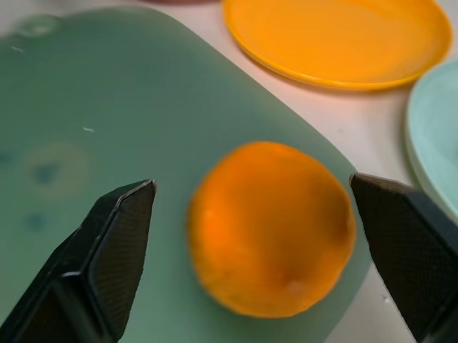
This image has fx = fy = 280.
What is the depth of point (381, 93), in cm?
22.1
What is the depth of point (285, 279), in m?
0.098
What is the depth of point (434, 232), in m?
0.062
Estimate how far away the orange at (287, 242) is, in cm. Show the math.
Real size ≈ 6.4 cm
Edges: (194, 193), (342, 271)
Size in the image = sqrt((342 - 194)^2 + (271 - 193)^2) = 167 px
Depth = focal length * real size / size in the image = 280 * 6.4 / 167 = 10.7 cm
